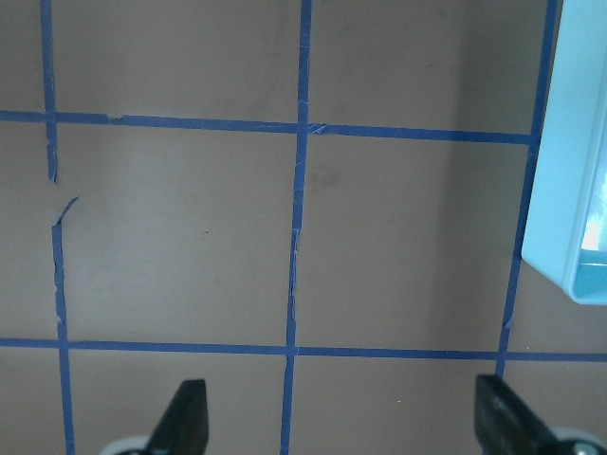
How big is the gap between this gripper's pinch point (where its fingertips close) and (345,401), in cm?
37.3

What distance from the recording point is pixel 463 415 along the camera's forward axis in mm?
513

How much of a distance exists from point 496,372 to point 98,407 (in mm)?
453

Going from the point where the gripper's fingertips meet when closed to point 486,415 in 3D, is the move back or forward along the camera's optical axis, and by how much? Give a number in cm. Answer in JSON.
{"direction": "back", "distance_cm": 2.5}

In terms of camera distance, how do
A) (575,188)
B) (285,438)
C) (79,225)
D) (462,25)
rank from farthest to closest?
1. (285,438)
2. (79,225)
3. (462,25)
4. (575,188)

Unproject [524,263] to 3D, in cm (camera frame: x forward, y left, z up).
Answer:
(47.7, -23.7, -3.8)

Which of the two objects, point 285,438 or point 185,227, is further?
point 285,438

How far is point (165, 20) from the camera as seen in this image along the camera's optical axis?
415 mm

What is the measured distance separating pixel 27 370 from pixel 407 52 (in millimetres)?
523

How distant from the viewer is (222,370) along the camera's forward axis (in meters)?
0.491

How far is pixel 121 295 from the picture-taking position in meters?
0.469

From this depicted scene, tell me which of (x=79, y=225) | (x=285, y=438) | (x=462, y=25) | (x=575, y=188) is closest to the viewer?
(x=575, y=188)

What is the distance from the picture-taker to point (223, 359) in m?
0.488

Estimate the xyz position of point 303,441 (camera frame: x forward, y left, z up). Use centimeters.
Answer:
(51.3, 0.2, -24.9)

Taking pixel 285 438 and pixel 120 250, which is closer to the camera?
pixel 120 250

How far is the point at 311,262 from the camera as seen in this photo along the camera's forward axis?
0.468 m

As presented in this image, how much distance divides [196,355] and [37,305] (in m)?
0.177

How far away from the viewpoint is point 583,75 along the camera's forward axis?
1.256ft

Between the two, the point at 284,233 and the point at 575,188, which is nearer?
the point at 575,188

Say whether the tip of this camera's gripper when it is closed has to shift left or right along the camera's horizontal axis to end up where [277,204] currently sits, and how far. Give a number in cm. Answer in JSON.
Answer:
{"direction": "left", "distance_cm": 4.1}

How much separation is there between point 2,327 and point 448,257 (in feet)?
1.591

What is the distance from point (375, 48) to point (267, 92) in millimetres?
112

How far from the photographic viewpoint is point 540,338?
0.496 meters

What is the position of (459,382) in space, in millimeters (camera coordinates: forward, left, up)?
(504, -176, -177)

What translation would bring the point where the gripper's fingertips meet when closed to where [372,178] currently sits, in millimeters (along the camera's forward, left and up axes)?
(292, -57, 108)

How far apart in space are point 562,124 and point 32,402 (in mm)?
624

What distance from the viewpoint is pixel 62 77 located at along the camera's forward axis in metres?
0.422
